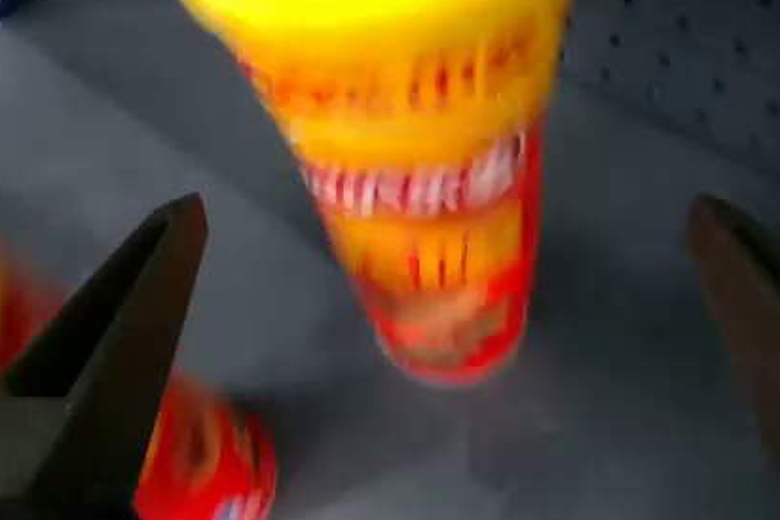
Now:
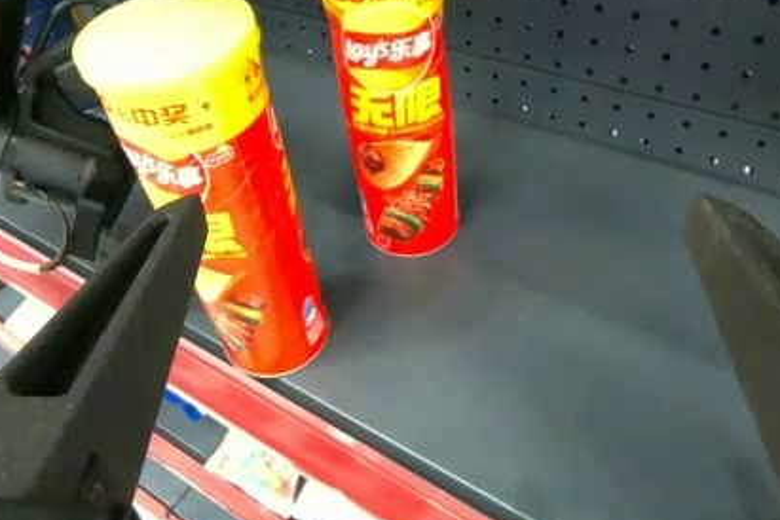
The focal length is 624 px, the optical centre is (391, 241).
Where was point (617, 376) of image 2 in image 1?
out of view
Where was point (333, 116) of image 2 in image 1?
hidden
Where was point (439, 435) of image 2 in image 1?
out of view
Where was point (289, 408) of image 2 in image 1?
out of view
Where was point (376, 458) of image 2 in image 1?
out of view
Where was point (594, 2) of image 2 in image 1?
out of view
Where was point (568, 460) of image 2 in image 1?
out of view
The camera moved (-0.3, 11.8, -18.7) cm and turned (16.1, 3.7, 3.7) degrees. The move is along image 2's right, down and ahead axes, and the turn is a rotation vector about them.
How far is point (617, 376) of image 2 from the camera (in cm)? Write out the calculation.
Match in image 1: out of view, so can't triangulate
Depth ≈ 34.4 cm
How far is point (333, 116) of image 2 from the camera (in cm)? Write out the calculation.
Match in image 1: hidden, so can't triangulate
Depth ≈ 54.2 cm
